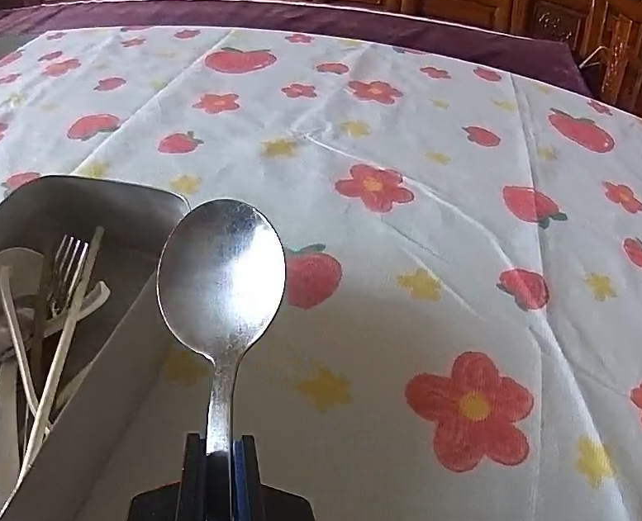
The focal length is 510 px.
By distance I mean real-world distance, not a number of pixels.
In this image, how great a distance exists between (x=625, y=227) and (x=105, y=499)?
41.8 centimetres

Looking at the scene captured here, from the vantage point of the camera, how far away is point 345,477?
21.2 cm

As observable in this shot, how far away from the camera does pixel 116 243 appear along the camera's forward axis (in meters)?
0.295

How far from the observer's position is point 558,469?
0.219 m

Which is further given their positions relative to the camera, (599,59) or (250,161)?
(599,59)

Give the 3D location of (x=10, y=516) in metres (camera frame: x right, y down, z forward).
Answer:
(-0.105, 0.088, 0.135)

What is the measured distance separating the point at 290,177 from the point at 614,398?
26.6 cm

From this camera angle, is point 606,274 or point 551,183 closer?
point 606,274

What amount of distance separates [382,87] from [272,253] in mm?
402

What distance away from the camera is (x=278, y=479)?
0.209 m

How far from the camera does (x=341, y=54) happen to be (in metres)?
0.573

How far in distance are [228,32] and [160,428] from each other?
559 mm

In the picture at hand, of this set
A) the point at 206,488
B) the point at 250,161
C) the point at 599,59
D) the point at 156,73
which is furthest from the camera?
the point at 599,59

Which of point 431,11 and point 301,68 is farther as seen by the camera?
point 431,11

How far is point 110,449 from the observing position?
206 mm

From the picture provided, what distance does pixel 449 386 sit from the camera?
0.824 feet

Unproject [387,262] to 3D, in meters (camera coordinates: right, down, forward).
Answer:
(0.041, 0.001, 0.315)

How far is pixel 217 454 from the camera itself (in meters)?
0.111

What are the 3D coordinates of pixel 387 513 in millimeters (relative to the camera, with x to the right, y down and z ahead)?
(33, 107, 201)

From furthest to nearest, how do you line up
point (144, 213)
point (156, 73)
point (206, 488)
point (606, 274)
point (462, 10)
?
point (462, 10) > point (156, 73) > point (606, 274) > point (144, 213) > point (206, 488)

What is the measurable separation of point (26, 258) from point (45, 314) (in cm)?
4.4

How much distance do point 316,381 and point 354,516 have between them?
7.2 cm

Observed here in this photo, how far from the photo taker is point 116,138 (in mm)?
413
